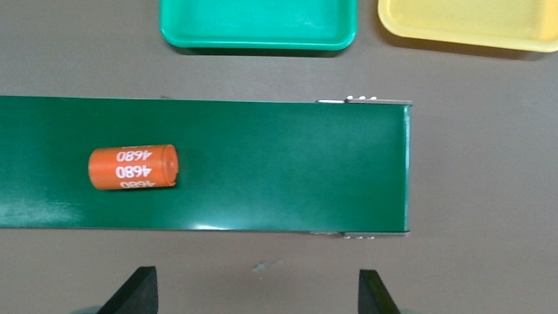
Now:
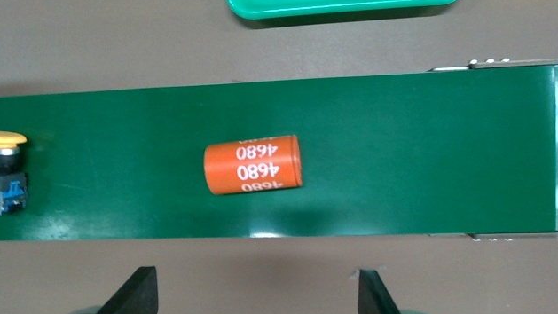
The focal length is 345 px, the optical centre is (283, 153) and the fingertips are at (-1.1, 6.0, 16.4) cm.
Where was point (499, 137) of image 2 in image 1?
[364, 158]
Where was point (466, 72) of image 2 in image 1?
[341, 105]
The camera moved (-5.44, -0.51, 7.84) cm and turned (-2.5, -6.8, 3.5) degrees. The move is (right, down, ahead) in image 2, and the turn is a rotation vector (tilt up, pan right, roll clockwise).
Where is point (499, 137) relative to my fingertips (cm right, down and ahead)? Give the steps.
Same point in image 1: (364, 158)
Lens distortion: small
With the camera's turn undone = (364, 158) rotated by (2.5, 6.8, -3.5) degrees = (408, 136)
Disparity in x = 408 − 499 = -91 px
Pixels from centre = 408 − 283 = 125 px
Depth = (focal length × move right − pixels from centre × move ahead) / disparity = (345 × (-5.44) − 125 × 7.84) / (-91) = (-1876.8 − 980) / (-91) = -2856.8 / (-91) = 31.4 cm
Right of the camera ≈ 20.0 cm
Down from the camera ≈ -1.4 cm
Offset = (right, down, depth) − fingertips = (20.0, -1.4, 31.4) − (-1.1, 6.0, 16.4) = (21.1, -7.4, 15.0) cm
Is that point where the fingertips would close? no
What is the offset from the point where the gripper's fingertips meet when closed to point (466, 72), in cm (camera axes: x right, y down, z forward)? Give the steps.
Same point in image 1: (341, 105)
Lens distortion: small
With the camera's turn undone = (341, 105) rotated by (2.5, 6.8, -3.5) degrees = (381, 83)
Disparity in x = 381 − 466 = -85 px
Pixels from centre = 381 − 283 = 98 px
Depth = (focal length × move right − pixels from centre × move ahead) / disparity = (345 × (-5.44) − 98 × 7.84) / (-85) = (-1876.8 − 768.32) / (-85) = -2645.12 / (-85) = 31.1 cm
Right of the camera ≈ 16.6 cm
Down from the camera ≈ -7.4 cm
Offset = (right, down, depth) − fingertips = (16.6, -7.4, 31.1) − (-1.1, 6.0, 16.4) = (17.7, -13.4, 14.7) cm
Is that point where the fingertips would close? no
